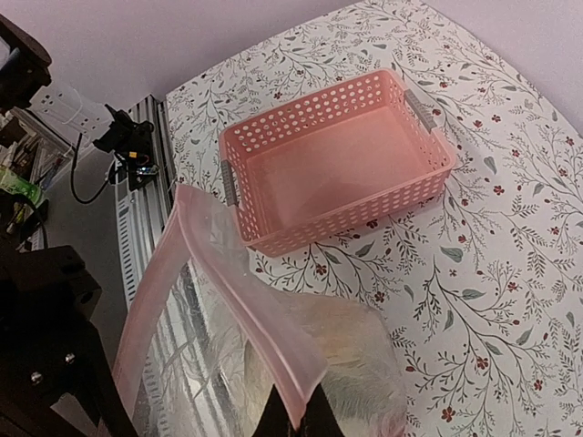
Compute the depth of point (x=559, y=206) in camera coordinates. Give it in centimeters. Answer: The camera is 34.3 centimeters from point (x=559, y=206).
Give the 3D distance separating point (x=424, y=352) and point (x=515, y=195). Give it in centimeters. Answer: The distance is about 26.1 centimeters.
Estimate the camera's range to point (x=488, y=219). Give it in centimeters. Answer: Roughly 37.4 centimeters.
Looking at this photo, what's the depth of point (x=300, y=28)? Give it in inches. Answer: It's about 26.9 inches away.
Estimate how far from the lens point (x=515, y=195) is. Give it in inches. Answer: The depth is 14.7 inches.
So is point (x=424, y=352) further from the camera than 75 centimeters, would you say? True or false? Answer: False
